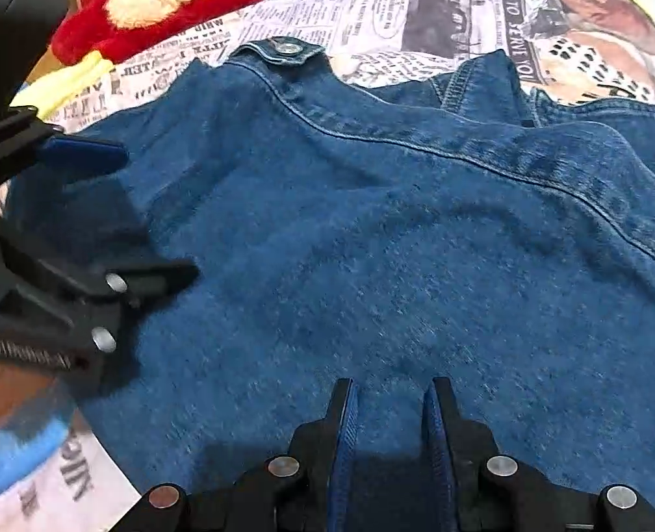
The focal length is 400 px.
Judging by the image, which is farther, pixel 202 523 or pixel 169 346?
pixel 169 346

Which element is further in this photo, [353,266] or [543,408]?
[353,266]

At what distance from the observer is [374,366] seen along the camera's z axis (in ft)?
0.42

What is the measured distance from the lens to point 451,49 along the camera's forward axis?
1.143 feet

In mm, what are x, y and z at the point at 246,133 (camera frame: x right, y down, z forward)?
(-47, -74, 215)

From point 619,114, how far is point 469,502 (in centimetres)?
22.2

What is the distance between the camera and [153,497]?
66mm

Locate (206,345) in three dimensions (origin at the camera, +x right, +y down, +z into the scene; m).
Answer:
(-0.046, 0.029, 0.144)

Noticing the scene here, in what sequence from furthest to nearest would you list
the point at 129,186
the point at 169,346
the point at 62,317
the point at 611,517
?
the point at 129,186
the point at 169,346
the point at 62,317
the point at 611,517

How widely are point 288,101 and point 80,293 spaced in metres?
0.16

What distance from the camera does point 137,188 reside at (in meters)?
0.20

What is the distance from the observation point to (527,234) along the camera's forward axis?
135 mm

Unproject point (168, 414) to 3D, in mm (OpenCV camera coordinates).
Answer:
(-58, 51, 127)

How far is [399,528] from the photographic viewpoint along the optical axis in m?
0.10

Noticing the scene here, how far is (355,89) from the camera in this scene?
22.7cm

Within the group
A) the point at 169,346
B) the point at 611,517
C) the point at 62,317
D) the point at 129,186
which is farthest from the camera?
the point at 129,186

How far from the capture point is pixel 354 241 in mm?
155

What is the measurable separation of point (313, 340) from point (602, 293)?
0.11 metres

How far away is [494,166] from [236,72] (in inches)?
6.58

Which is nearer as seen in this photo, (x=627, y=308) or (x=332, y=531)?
(x=332, y=531)

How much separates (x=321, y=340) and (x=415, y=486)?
0.06 meters

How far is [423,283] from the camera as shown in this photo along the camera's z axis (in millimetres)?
139

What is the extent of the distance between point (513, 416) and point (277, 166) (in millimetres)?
159
